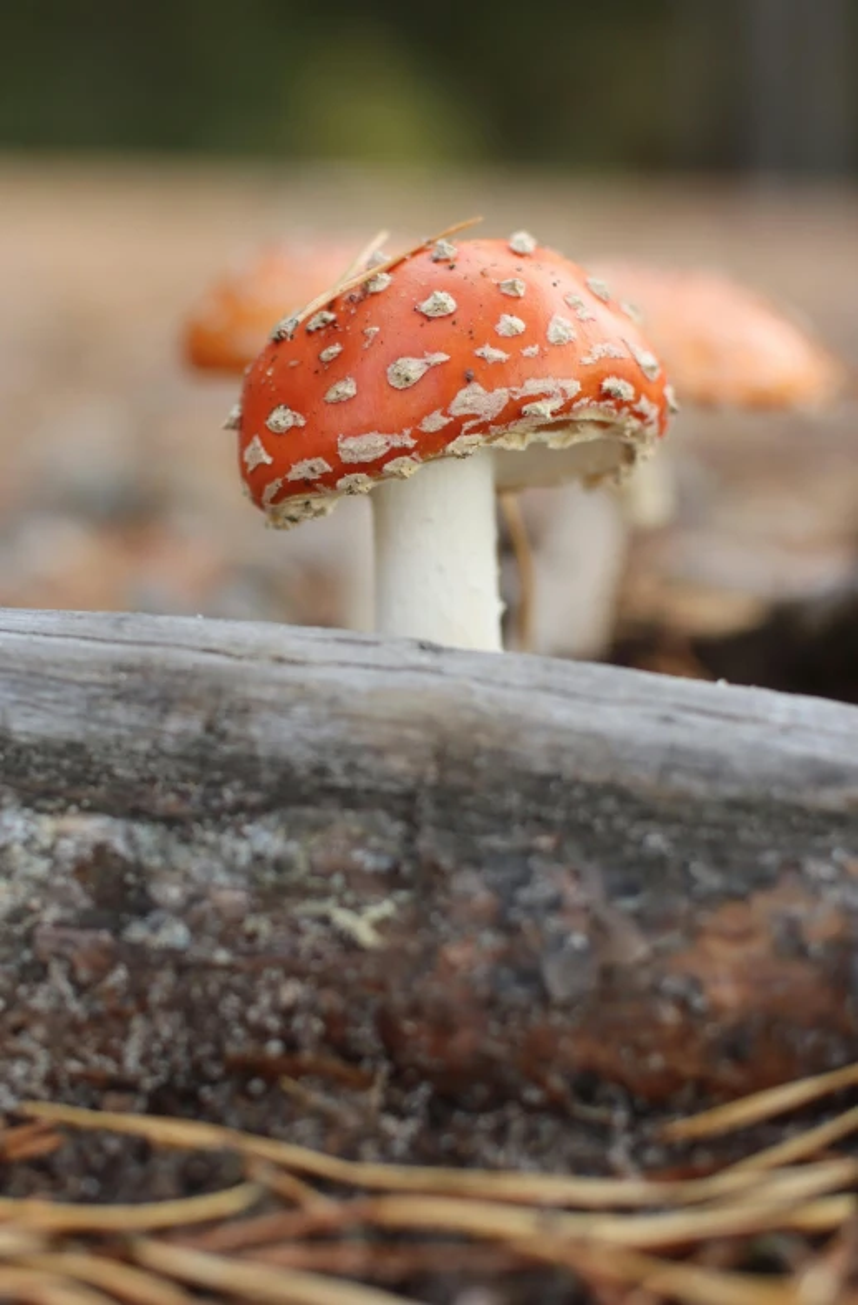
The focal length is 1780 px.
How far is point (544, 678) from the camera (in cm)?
25.6
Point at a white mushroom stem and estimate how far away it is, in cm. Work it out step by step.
Position in the image: (439, 555)
Edges: (439, 457), (439, 643)
Size in pixels = 643 - 457 = 186 px
Physical size ≈ 3.3 cm
Depth = focal length × physical size / size in pixels = 1780 × 3.3 / 186 = 31.6 cm
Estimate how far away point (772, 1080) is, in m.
0.24
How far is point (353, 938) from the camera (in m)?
0.25
